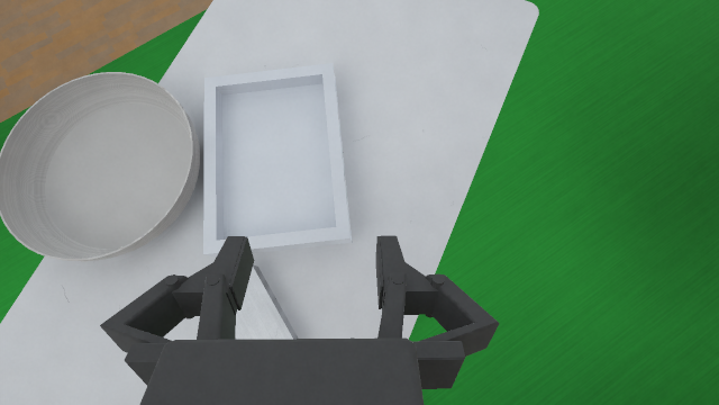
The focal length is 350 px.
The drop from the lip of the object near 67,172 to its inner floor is 2.8 cm.
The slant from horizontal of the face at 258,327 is 0°.
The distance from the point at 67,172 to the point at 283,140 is 17.8 cm.
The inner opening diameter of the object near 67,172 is 14.3 cm.
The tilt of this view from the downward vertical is 14°.
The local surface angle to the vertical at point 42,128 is 20°.
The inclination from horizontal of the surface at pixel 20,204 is 71°.
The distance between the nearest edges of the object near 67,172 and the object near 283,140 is 0.5 cm.
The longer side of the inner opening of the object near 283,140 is 12.2 cm.
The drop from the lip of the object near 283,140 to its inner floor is 1.3 cm.
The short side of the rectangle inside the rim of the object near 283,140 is 8.5 cm.
